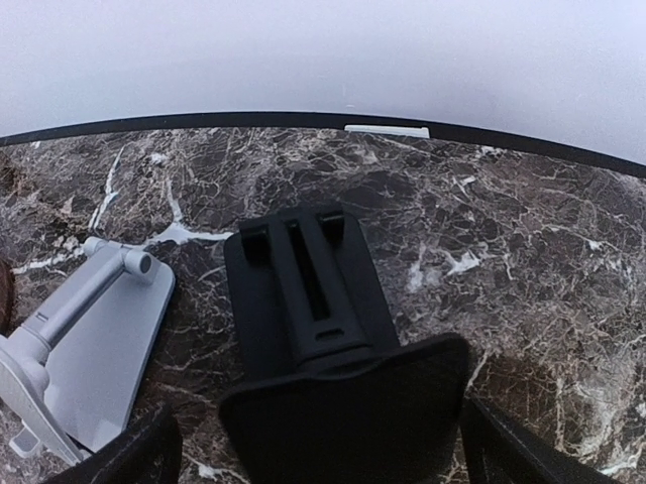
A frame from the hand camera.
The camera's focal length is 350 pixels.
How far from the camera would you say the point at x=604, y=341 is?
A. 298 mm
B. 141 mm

B

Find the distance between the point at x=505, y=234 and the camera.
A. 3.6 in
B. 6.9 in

B

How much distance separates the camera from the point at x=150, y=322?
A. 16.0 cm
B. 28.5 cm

A

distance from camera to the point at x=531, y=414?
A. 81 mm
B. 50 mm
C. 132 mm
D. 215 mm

C

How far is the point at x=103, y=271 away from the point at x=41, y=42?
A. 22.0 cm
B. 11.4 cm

A

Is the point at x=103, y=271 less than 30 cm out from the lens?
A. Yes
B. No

A

